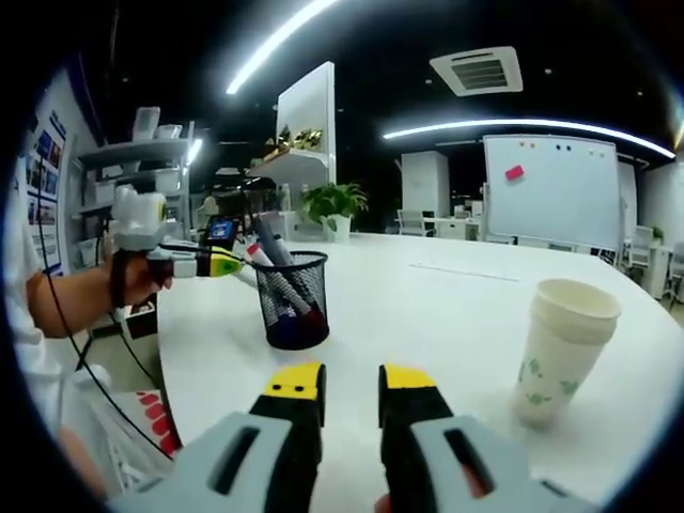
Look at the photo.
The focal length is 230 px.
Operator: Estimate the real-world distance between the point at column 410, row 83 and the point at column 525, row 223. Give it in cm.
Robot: roughly 269.6 centimeters
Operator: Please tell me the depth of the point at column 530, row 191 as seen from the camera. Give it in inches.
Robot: roughly 35.8 inches
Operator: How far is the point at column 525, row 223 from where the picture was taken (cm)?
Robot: roughly 97.2 centimeters
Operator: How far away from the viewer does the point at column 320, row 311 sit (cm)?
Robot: roughly 24.8 centimeters
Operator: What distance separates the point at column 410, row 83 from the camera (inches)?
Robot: roughly 95.2 inches
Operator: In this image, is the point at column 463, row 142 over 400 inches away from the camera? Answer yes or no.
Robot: no
